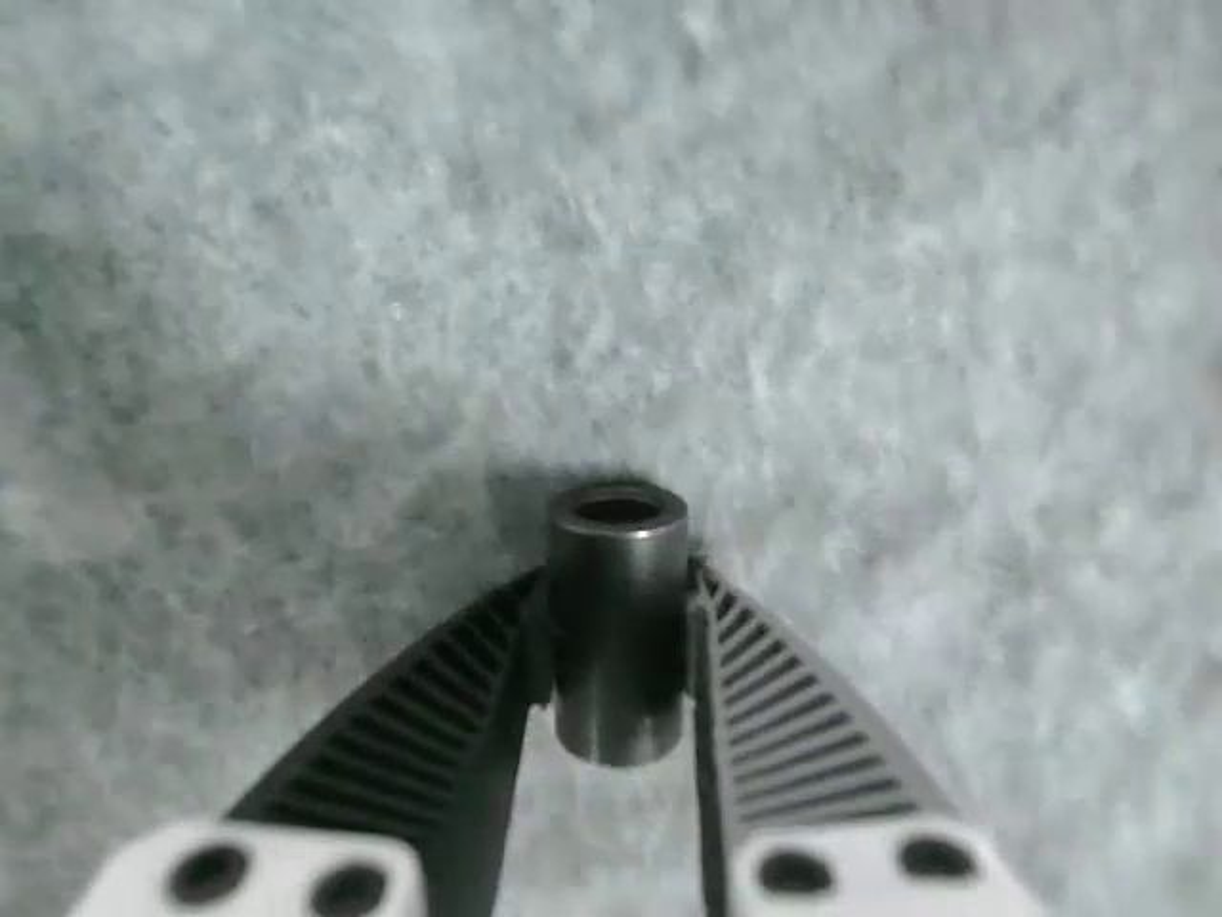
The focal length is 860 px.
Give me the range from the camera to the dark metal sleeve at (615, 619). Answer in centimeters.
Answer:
Around 10.6 cm
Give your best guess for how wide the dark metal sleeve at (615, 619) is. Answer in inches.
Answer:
Around 0.7 in
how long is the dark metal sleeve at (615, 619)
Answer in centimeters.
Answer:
Around 3.8 cm
